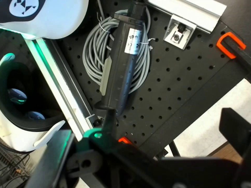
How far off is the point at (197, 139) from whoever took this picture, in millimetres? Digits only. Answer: 1171
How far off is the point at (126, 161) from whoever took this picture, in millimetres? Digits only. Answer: 85
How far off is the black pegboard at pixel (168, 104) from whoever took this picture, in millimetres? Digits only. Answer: 355
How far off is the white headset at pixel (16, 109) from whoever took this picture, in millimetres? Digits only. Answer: 404
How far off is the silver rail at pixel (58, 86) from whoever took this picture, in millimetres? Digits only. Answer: 389
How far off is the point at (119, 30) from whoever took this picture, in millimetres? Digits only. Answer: 299
